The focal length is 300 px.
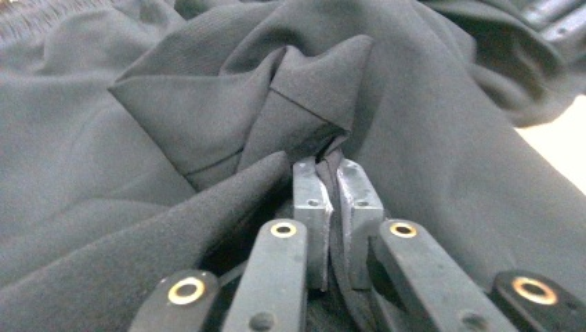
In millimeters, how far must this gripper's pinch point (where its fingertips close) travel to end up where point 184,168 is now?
55

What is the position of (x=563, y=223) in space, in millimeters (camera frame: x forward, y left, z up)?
(107, -98, -21)

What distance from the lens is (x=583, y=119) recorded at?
0.17 metres

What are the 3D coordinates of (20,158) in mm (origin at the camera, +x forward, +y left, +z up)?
(157, 144, 4)

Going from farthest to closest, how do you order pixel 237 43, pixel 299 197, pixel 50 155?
pixel 50 155
pixel 237 43
pixel 299 197

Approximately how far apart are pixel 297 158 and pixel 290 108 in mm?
19

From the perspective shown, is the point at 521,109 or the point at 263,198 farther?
the point at 521,109

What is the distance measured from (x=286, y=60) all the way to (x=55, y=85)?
0.537 ft

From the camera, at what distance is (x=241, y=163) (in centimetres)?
10.8

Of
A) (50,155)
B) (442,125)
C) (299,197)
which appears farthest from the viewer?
(50,155)

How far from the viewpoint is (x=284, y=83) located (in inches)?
3.93

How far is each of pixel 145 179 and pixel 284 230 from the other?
10.4cm

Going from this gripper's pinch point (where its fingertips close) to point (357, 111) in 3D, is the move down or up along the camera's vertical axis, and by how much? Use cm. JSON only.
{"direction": "up", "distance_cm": 2.8}

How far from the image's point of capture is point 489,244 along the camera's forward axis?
0.10 meters

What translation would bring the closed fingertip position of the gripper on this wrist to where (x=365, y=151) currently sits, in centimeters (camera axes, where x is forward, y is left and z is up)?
(0.5, -1.8, 1.2)

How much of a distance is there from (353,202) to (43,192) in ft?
0.47

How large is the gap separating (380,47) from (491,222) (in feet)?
0.25

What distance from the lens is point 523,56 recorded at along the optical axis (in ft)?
0.58

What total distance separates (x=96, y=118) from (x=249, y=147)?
0.395ft

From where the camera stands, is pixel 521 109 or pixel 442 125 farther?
pixel 521 109

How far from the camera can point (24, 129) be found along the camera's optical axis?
0.17 meters

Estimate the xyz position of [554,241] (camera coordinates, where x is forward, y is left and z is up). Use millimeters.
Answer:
(104, -92, -27)

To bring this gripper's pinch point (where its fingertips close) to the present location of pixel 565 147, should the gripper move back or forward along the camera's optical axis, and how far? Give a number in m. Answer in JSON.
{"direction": "forward", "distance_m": 0.047}

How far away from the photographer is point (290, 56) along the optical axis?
0.365 feet

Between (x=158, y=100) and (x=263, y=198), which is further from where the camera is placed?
(x=158, y=100)

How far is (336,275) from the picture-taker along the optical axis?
0.08m

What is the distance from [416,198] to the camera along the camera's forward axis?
0.10 meters
